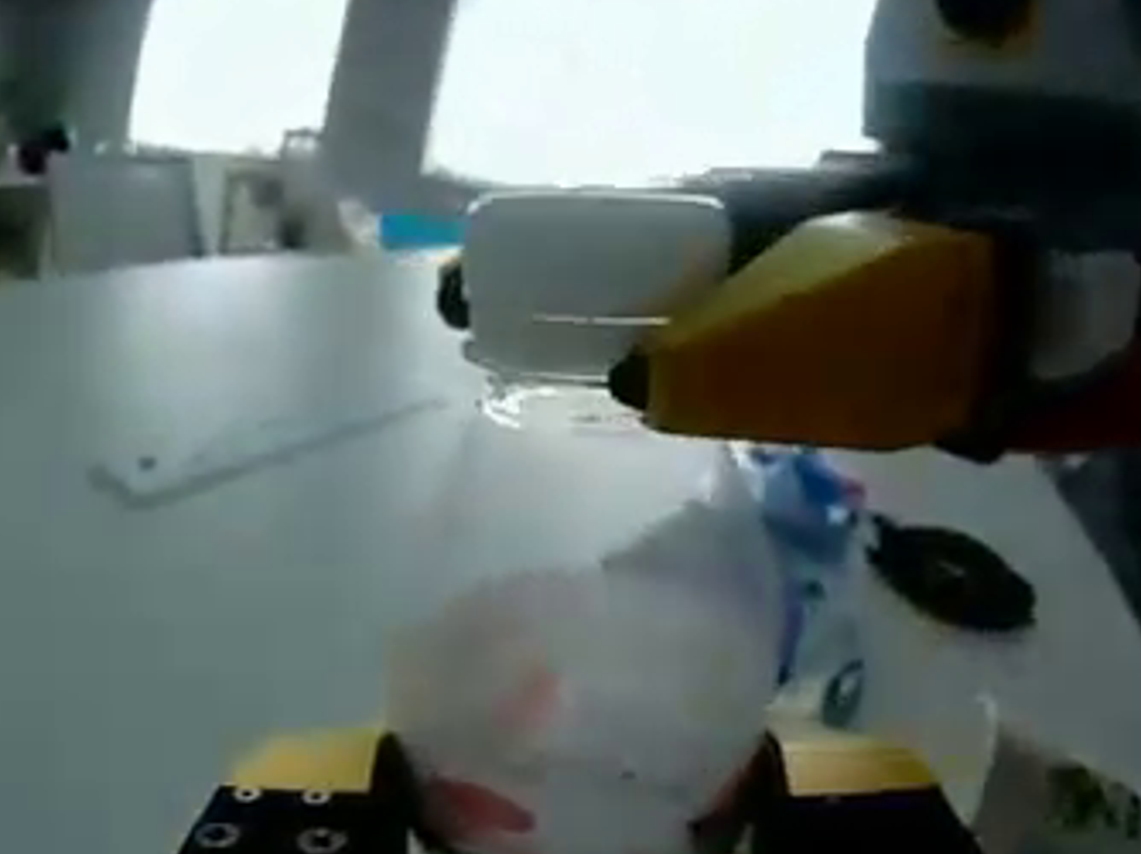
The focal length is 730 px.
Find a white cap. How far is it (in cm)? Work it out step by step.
Position in the image: (572, 271)
Edges: (466, 285), (715, 285)
Size in the image = 715 - 466 = 249 px
Real size ~ 2.9 cm
Depth = focal length * real size / size in the image = 730 * 2.9 / 249 = 8.5 cm
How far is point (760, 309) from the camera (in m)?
0.072
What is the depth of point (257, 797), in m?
0.083
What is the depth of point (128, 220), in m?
1.338
